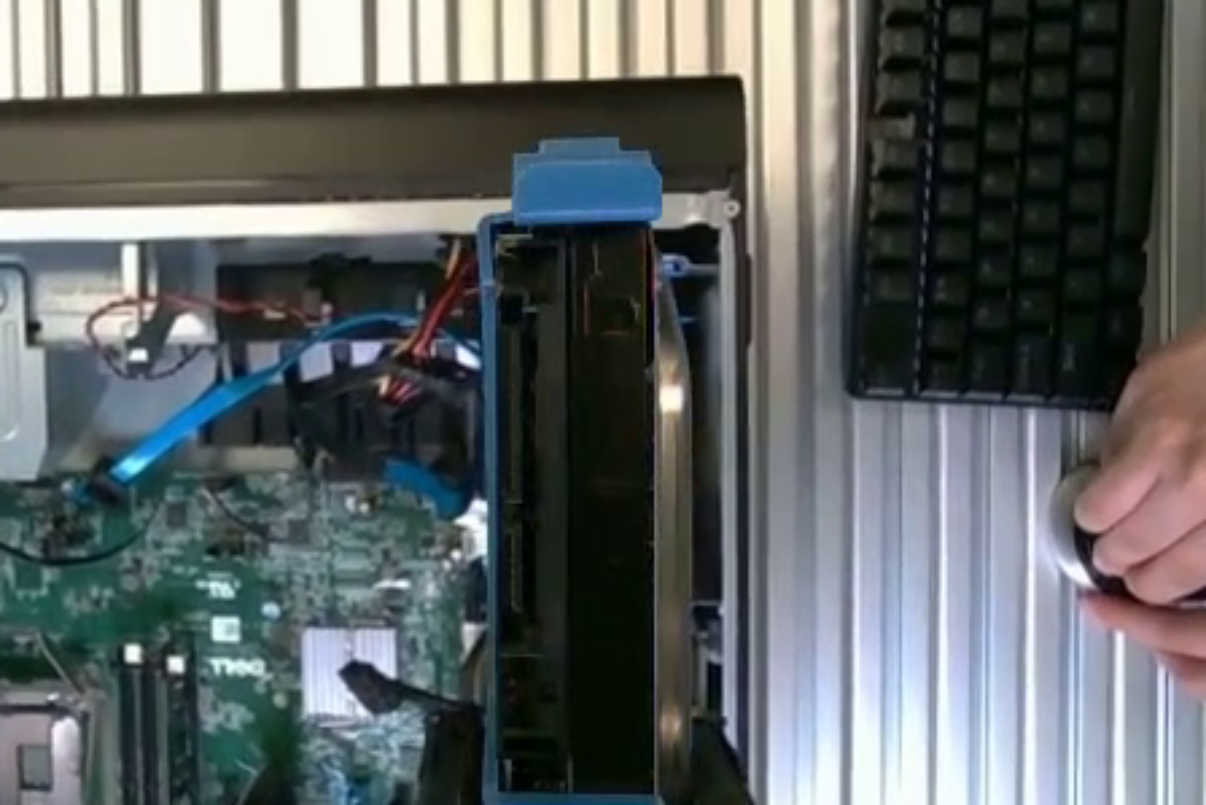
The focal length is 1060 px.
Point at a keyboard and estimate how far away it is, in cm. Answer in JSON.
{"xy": [1013, 44], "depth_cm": 45.3}
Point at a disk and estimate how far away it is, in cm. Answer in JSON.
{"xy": [572, 502], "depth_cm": 12.7}
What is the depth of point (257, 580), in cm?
50.1
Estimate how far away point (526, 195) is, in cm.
13.0
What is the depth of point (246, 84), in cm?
51.7
